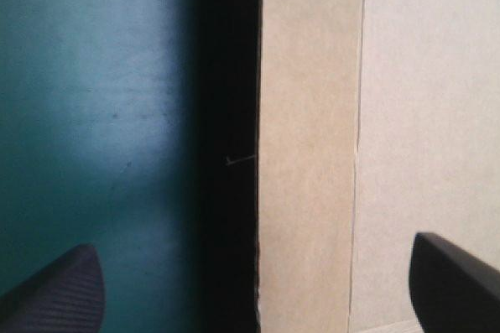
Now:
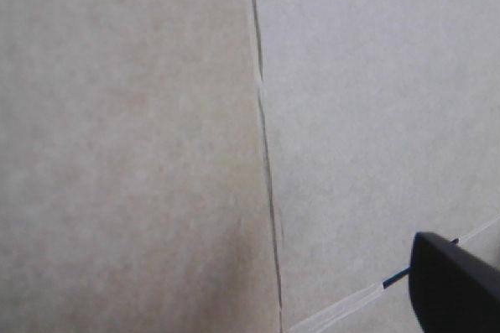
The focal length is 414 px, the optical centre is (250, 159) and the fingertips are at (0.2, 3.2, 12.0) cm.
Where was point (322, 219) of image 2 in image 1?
[384, 254]
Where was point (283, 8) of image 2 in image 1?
[374, 113]
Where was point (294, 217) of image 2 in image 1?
[365, 248]
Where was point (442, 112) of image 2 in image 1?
[475, 196]
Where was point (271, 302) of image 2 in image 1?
[345, 305]
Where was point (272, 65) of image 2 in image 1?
[364, 144]
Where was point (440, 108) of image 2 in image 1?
[473, 193]
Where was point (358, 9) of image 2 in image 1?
[419, 119]
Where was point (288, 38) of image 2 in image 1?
[375, 130]
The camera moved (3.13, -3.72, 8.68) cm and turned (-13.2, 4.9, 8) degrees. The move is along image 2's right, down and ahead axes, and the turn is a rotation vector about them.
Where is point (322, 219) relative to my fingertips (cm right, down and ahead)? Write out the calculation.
Match in image 1: (384, 254)
Lens distortion: small
With the camera's turn undone = (384, 254) rotated by (13.2, -4.9, -8) degrees = (348, 140)
Parallax in y = 140 - 219 = -79 px
Pixels from centre = 140 - 159 = -19 px
Depth = (focal length * move down - pixels from centre * move ahead) / parallax = (414 * (-3.72) - (-19) * 8.68) / (-79) = (-1540.08 - (-164.92)) / (-79) = -1375.16 / (-79) = 17.4 cm
Right of the camera = (x - centre x) * depth / focal length = (322 - 250) * 17.4 / 414 = 3.0 cm
Down from the camera = (y - centre y) * depth / focal length = (219 - 159) * 17.4 / 414 = 2.5 cm
Offset = (right, down, depth) - fingertips = (3.0, 2.5, 17.4) - (0.2, 3.2, 12.0) = (2.8, -0.7, 5.4) cm
Would closing now pinch that exact spot? no
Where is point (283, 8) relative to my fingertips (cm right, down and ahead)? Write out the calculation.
Match in image 1: (374, 113)
Lens distortion: small
With the camera's turn undone = (374, 113) rotated by (13.2, -4.9, -8) degrees = (328, -1)
Parallax in x = 328 - 283 = 45 px
Pixels from centre = 328 - 250 = 78 px
Depth = (focal length * move right - pixels from centre * move ahead) / parallax = (414 * 3.13 - 78 * 8.68) / 45 = (1295.82 - 677.04) / 45 = 618.78 / 45 = 13.8 cm
Right of the camera = (x - centre x) * depth / focal length = (283 - 250) * 13.8 / 414 = 1.1 cm
Down from the camera = (y - centre y) * depth / focal length = (8 - 159) * 13.8 / 414 = -5.0 cm
Offset = (right, down, depth) - fingertips = (1.1, -5.0, 13.8) - (0.2, 3.2, 12.0) = (0.9, -8.2, 1.8) cm
Would closing now pinch that exact spot? no
